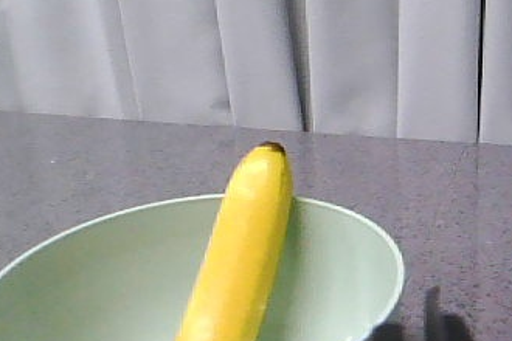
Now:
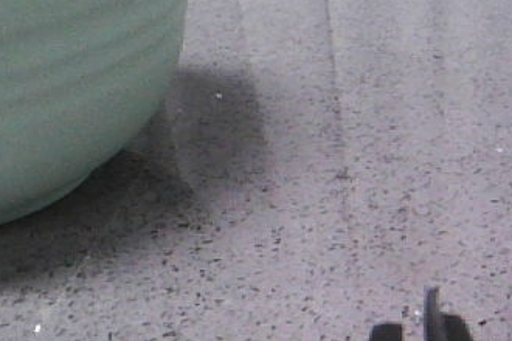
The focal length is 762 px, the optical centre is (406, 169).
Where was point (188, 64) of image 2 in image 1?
hidden
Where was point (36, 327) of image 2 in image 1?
out of view
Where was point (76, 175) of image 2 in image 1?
out of view
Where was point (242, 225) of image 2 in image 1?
out of view
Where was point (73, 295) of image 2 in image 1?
out of view
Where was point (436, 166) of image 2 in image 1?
out of view
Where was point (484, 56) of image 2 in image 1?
out of view
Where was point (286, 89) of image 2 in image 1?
out of view
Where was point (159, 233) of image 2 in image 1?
out of view
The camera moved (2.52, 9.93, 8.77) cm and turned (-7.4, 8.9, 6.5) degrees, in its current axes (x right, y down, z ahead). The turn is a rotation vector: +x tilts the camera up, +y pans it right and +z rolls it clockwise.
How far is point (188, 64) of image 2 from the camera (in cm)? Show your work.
In image 1: hidden, so can't triangulate
Depth by eye ≈ 42.4 cm
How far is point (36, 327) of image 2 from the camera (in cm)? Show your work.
In image 1: out of view, so can't triangulate
Depth by eye ≈ 23.4 cm
